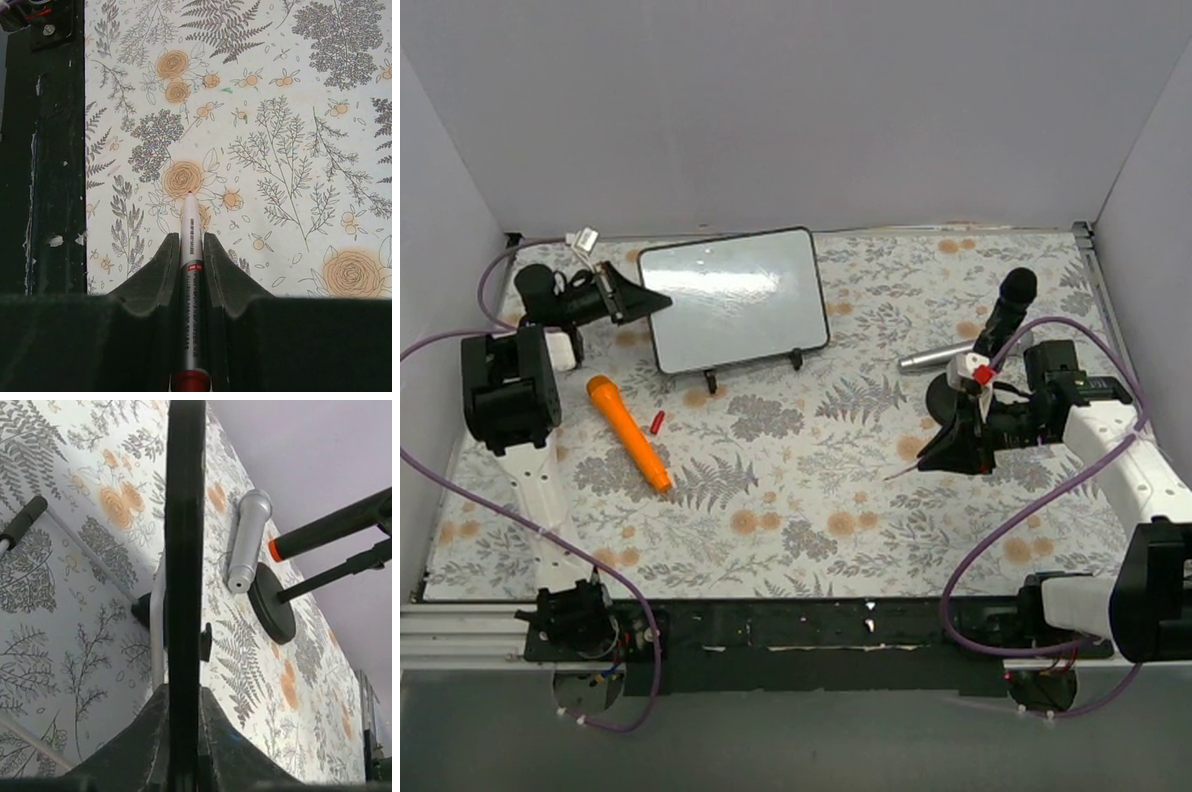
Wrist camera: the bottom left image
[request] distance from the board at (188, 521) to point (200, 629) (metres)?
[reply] 0.021
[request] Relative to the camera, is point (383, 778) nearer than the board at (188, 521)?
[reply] No.
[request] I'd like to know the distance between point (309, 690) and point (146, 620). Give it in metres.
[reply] 0.369
